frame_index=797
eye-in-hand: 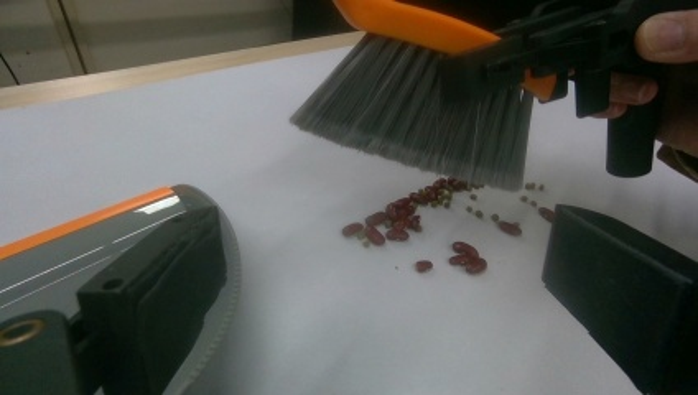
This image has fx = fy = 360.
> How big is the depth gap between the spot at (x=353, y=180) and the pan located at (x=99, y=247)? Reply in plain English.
With the pan located at (x=99, y=247) set to zero depth, the spot at (x=353, y=180) sits at 8 cm.
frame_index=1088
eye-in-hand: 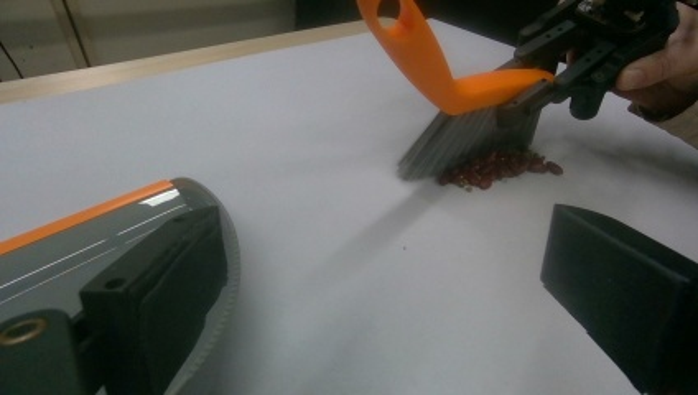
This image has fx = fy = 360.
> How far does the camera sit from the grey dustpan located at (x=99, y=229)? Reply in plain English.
From where the picture was taken, the grey dustpan located at (x=99, y=229) is about 20 cm away.
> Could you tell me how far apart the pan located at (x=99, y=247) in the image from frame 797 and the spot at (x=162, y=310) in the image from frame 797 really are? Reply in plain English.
distance from the pan located at (x=99, y=247) in the image from frame 797 to the spot at (x=162, y=310) in the image from frame 797 is roughly 17 cm
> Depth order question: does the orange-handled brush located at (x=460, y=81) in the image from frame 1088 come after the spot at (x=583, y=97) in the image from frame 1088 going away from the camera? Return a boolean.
false
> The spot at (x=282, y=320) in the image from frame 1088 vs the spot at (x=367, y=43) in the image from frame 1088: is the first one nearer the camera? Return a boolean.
true
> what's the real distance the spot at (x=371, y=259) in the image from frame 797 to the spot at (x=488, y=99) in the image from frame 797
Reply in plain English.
Taking depth into account, the spot at (x=371, y=259) in the image from frame 797 and the spot at (x=488, y=99) in the image from frame 797 are 11 cm apart.
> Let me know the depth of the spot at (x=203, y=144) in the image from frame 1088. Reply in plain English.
The camera's distance to the spot at (x=203, y=144) in the image from frame 1088 comes out to 28 cm.
